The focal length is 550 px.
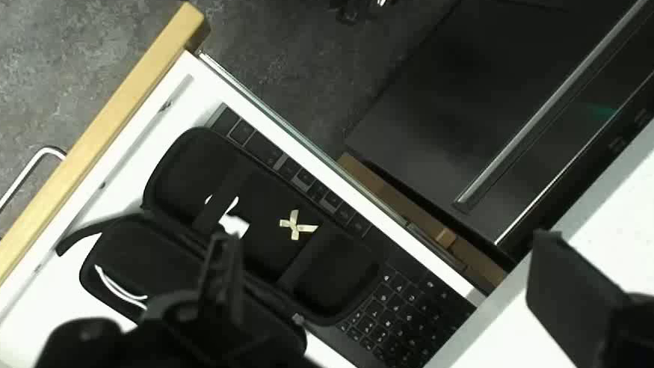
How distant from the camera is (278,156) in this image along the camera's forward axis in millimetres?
516

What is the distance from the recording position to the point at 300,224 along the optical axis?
0.534m

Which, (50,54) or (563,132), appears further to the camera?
(50,54)

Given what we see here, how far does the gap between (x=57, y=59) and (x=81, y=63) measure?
0.051 metres

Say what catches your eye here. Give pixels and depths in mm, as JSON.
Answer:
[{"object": "dark keyboard", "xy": [406, 314], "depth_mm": 590}]

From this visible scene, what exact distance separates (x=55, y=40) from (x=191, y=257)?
0.877m

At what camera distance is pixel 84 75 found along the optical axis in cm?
117.3

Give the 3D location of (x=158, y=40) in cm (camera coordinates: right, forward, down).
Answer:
(-12.8, 40.9, -10.9)

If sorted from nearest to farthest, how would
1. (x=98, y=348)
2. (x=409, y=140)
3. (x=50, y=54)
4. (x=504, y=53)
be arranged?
1. (x=98, y=348)
2. (x=504, y=53)
3. (x=409, y=140)
4. (x=50, y=54)

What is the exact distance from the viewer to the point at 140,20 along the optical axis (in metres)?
1.172

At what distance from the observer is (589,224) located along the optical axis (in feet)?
1.659

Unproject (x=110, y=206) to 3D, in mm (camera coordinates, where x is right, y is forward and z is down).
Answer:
(-208, 511, 21)

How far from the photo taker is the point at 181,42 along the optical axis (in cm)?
40.9

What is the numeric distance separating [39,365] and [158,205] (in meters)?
0.421

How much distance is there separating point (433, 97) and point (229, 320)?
3.207 feet

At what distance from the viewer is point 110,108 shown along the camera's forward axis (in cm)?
41.1

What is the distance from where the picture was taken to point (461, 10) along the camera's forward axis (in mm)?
1168

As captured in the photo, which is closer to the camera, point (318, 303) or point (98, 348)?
point (98, 348)
